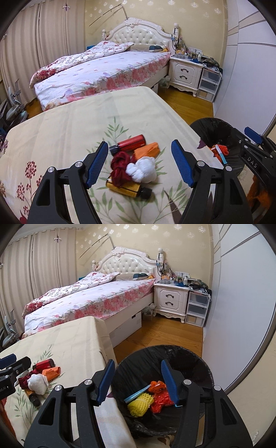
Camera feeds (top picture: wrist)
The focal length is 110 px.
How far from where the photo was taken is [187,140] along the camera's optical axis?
21.6 centimetres

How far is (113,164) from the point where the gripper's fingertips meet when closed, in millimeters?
71

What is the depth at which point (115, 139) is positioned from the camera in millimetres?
224

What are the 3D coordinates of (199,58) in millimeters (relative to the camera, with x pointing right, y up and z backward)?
(963, 921, -1303)

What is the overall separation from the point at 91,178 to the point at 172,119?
24.0cm

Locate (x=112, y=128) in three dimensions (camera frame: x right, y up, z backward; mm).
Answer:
(-66, -32, -247)

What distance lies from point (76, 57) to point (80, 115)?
157.9cm

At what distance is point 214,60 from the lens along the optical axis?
120.9 centimetres

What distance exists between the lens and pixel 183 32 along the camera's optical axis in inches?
52.25

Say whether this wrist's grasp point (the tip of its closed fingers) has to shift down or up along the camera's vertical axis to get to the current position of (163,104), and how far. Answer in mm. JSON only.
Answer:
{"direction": "up", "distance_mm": 71}

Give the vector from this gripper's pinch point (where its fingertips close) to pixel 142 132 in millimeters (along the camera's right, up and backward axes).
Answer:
(6, -4, -107)

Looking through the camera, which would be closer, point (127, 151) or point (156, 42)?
point (127, 151)

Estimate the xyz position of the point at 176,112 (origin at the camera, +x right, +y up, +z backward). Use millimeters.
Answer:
(469, 47, -1279)

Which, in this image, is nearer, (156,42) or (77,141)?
(77,141)

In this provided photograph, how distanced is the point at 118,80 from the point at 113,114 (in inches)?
18.65

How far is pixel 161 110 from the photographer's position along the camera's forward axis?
11.72 inches

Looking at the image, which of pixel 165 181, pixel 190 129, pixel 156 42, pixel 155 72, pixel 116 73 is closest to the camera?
pixel 165 181

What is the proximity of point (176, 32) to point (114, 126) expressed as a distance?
196.4 cm

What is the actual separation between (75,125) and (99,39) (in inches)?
121.98

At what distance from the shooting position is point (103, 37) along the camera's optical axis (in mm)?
2080

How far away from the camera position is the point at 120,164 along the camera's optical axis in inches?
6.30

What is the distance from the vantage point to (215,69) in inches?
45.86

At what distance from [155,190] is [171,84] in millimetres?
1733

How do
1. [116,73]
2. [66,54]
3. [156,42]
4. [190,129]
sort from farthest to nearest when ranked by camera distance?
1. [66,54]
2. [156,42]
3. [116,73]
4. [190,129]

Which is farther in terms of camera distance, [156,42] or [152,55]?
[156,42]

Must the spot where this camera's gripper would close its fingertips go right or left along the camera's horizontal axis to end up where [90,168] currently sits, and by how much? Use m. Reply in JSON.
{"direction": "left", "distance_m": 0.039}

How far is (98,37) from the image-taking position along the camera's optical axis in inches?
86.59
